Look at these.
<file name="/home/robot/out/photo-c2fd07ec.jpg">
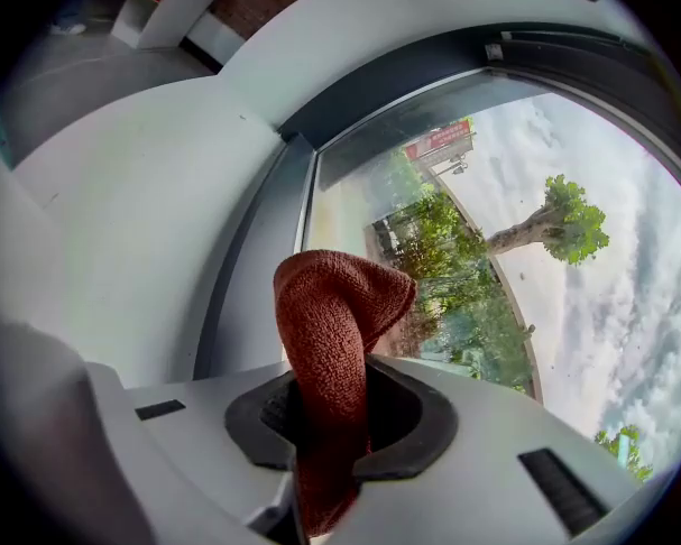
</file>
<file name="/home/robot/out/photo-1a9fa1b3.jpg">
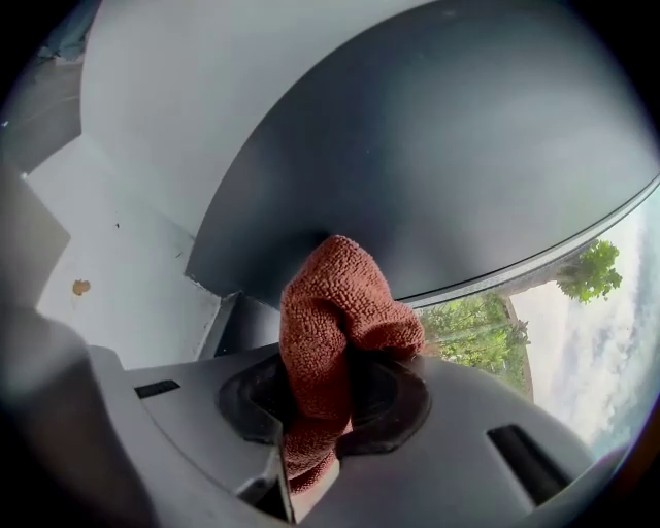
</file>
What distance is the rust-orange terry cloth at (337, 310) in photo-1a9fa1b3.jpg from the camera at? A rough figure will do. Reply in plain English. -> From where the picture was taken, the rust-orange terry cloth at (337, 310) in photo-1a9fa1b3.jpg is about 3 in away.
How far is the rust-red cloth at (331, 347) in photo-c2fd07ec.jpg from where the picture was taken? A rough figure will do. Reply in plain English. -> The distance from the camera to the rust-red cloth at (331, 347) in photo-c2fd07ec.jpg is 3 in.
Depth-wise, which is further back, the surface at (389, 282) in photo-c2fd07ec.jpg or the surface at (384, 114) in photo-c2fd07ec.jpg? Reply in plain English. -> Out of the surface at (389, 282) in photo-c2fd07ec.jpg and the surface at (384, 114) in photo-c2fd07ec.jpg, the one further from the camera is the surface at (384, 114) in photo-c2fd07ec.jpg.
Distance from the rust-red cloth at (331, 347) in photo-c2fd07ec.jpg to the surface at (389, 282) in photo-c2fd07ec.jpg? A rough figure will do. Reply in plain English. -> As the crow flies, the surface at (389, 282) in photo-c2fd07ec.jpg to the rust-red cloth at (331, 347) in photo-c2fd07ec.jpg is 2 in.
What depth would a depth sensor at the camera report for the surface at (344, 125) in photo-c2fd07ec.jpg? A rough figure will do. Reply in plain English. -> Looking through the camera, the surface at (344, 125) in photo-c2fd07ec.jpg is about 15 in away.
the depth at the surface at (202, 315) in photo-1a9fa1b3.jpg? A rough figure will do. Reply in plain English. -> The camera sees the surface at (202, 315) in photo-1a9fa1b3.jpg at a depth of 5 in.
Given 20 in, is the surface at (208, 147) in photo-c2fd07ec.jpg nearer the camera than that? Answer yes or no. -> Yes
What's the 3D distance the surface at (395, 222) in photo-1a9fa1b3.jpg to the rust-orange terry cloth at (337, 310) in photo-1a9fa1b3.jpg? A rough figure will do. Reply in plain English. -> The segment joining the surface at (395, 222) in photo-1a9fa1b3.jpg and the rust-orange terry cloth at (337, 310) in photo-1a9fa1b3.jpg has a length of 2 in.
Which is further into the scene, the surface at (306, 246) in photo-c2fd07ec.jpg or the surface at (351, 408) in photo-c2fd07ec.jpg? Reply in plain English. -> Checking the surface at (306, 246) in photo-c2fd07ec.jpg against the surface at (351, 408) in photo-c2fd07ec.jpg, the farther from the camera turns out to be the surface at (306, 246) in photo-c2fd07ec.jpg.
